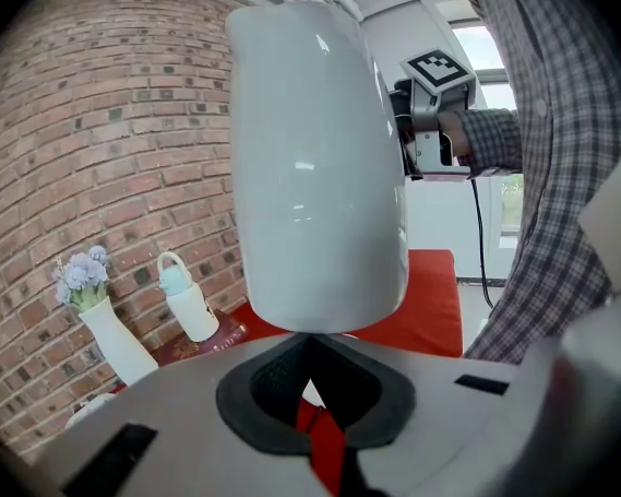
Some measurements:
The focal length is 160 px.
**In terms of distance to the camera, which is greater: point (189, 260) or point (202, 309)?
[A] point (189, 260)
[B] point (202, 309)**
[A] point (189, 260)

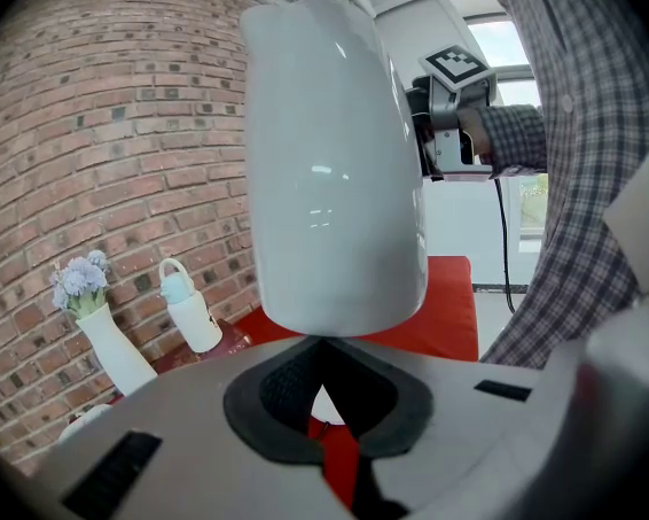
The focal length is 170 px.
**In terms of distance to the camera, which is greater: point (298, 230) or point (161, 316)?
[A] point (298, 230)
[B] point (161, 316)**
[B] point (161, 316)

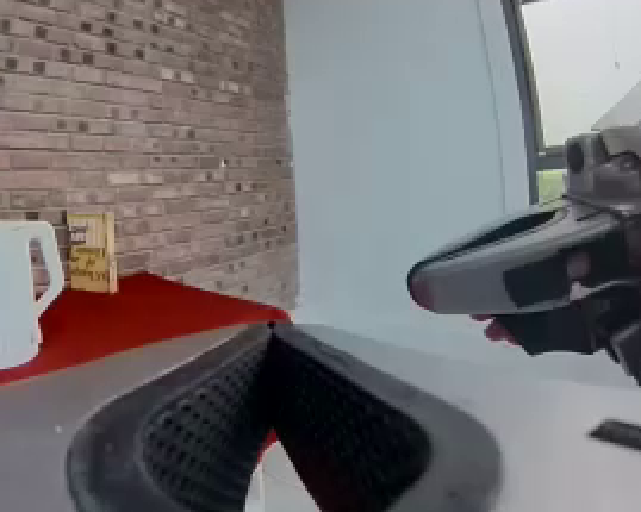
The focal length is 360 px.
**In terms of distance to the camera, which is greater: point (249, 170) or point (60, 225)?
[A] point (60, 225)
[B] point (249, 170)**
[B] point (249, 170)

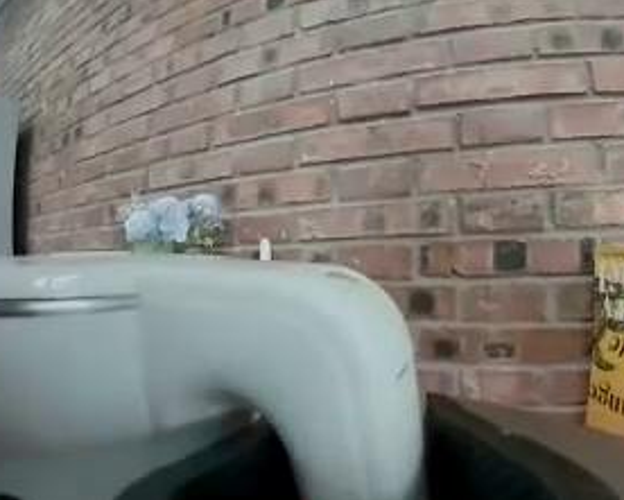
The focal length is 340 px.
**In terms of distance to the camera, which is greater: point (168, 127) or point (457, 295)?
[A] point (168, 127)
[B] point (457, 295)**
[A] point (168, 127)

